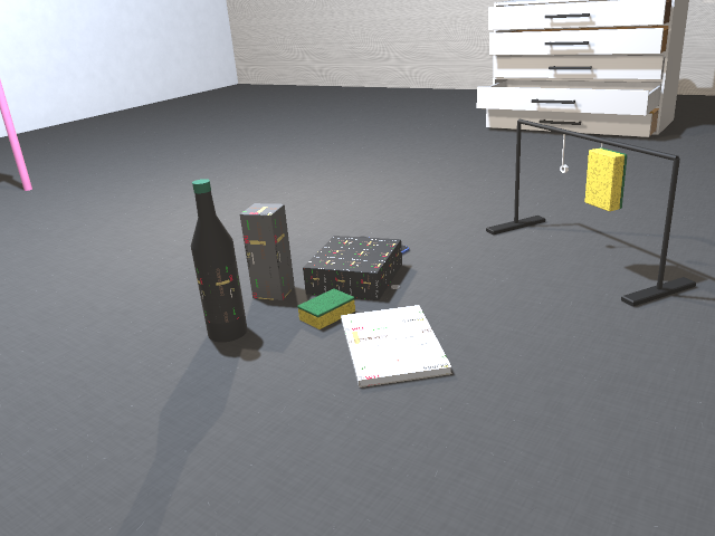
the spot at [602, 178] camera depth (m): 1.25
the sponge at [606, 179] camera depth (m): 1.25
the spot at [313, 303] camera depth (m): 1.23
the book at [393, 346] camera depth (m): 1.10
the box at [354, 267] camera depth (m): 1.30
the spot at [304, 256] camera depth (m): 1.53
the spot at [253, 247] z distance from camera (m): 1.29
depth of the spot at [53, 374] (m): 1.12
